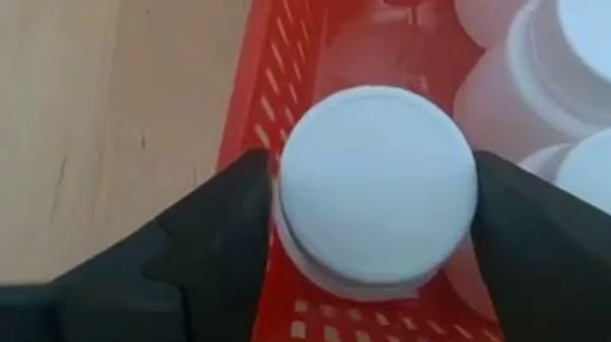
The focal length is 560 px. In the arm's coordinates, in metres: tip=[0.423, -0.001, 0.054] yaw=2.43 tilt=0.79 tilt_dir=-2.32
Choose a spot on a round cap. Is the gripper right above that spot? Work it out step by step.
Round cap: pixel (377, 159)
Spot straight below the gripper: (367, 192)
Offset right in the image ≈ 0.000 m
Offset up in the image ≈ 0.003 m
Image right, in the arm's axes = (cos(yaw), sin(yaw)) = (cos(2.43), sin(2.43)) = (-0.757, 0.653)
Image up, in the arm's axes = (-sin(yaw), cos(yaw)) = (-0.653, -0.757)
Move = offset right · image right + offset up · image up = 0.000 · (-0.757, 0.653) + 0.003 · (-0.653, -0.757) = (-0.002, -0.002) m
New position = tip + move = (0.423, -0.001) + (-0.002, -0.002) = (0.421, -0.003) m
Distance to move = √((-0.002)² + (-0.002)²) = 0.003 m
Lined up (within 0.02 m)? 0.003 < 0.02, so yes
